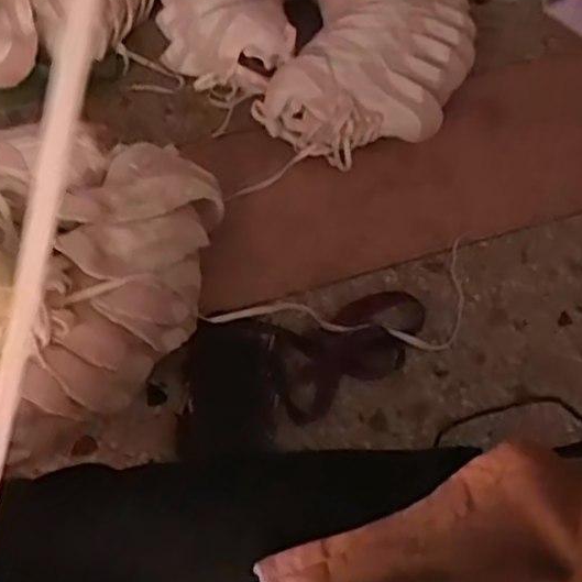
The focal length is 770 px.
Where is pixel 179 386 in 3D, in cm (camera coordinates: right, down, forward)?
(-13.3, 11.4, 91.4)

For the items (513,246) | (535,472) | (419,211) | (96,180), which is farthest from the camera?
(419,211)

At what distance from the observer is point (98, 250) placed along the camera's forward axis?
841mm

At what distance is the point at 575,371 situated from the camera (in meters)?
0.953

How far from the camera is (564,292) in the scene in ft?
3.373

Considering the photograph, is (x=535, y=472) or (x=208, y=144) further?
(x=208, y=144)

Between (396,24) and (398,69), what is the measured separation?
87 millimetres

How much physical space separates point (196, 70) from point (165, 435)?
59.9cm

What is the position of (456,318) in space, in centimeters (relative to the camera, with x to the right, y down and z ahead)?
(21.0, 3.5, 99.3)

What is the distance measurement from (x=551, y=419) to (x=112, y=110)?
0.792 metres

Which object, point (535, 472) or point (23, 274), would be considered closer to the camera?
point (23, 274)

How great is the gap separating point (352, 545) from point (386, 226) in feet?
2.647

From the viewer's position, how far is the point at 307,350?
95.8 cm

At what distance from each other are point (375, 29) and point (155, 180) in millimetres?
431

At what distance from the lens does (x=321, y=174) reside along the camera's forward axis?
3.714 ft

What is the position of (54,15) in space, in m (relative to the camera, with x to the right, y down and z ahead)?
(-0.349, -0.406, 1.115)

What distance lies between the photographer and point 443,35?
46.15 inches

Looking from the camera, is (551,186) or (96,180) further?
(551,186)

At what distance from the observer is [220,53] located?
1152 mm

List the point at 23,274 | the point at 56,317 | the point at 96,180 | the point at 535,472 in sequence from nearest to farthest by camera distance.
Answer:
the point at 23,274 < the point at 535,472 < the point at 56,317 < the point at 96,180

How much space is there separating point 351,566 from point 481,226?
0.868 meters

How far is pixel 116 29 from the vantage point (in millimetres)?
1188

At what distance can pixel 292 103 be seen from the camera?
43.06 inches
